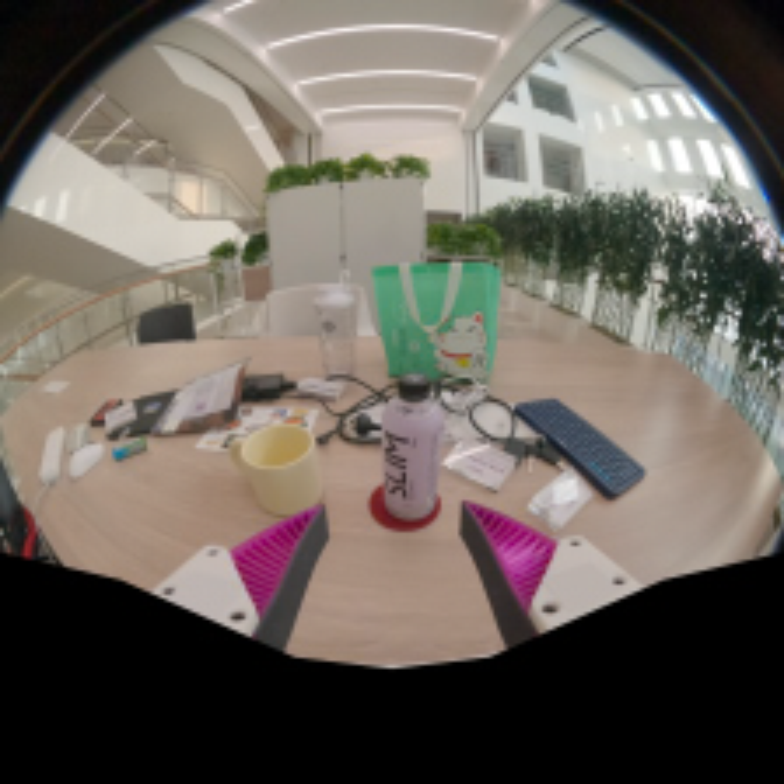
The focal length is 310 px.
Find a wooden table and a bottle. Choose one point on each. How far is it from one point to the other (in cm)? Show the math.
Wooden table: pixel (631, 526), depth ~ 28.2 cm
Bottle: pixel (414, 446), depth ~ 29.9 cm
Gap across the image ~ 32.9 cm
Depth gap = 29.9 - 28.2 = 1.7 cm
Straight-line distance = sqrt(gap across the image**2 + depth gap**2) = sqrt(32.9**2 + 1.7**2) = 32.9 cm
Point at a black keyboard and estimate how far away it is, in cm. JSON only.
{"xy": [579, 442], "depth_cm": 45.0}
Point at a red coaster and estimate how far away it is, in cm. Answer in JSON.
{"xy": [407, 523], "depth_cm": 34.1}
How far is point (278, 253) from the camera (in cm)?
264.2
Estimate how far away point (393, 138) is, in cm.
427.0
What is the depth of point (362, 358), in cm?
83.0
